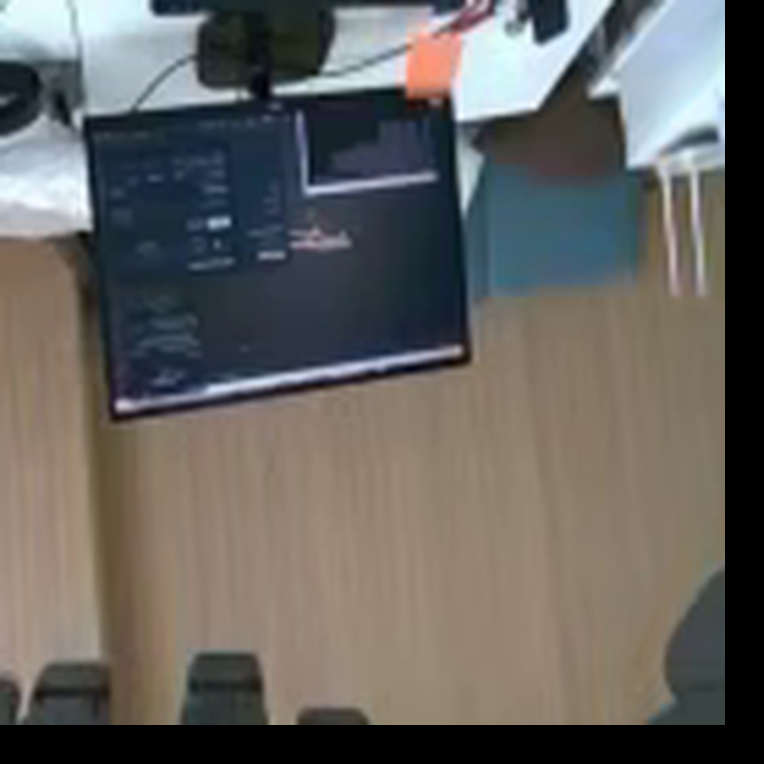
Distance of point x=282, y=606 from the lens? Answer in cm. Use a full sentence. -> Seen from the camera, point x=282, y=606 lies at a depth of 276cm.
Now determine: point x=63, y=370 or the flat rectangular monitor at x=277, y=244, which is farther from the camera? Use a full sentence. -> In this photo, of point x=63, y=370 and the flat rectangular monitor at x=277, y=244, the more distant one is point x=63, y=370.
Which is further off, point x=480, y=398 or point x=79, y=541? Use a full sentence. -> Of point x=480, y=398 and point x=79, y=541, the one farther from the camera is point x=480, y=398.
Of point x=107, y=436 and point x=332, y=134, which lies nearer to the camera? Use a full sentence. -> Of point x=107, y=436 and point x=332, y=134, nearest the camera position is point x=332, y=134.
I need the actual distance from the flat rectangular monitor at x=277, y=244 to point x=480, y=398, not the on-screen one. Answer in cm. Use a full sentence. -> A straight line from the flat rectangular monitor at x=277, y=244 to point x=480, y=398 would be 191cm long.
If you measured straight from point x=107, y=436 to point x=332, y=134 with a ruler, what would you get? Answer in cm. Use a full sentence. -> The Euclidean distance from point x=107, y=436 to point x=332, y=134 measures 192cm.
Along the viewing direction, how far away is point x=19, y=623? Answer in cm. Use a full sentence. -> In camera coordinates, point x=19, y=623 has a depth of 248cm.
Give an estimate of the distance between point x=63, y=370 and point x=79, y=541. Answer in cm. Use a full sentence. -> The direct distance between point x=63, y=370 and point x=79, y=541 works out to 45cm.
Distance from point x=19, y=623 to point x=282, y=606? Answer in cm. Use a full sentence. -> The distance from point x=282, y=606 to point x=19, y=623 is 94cm.
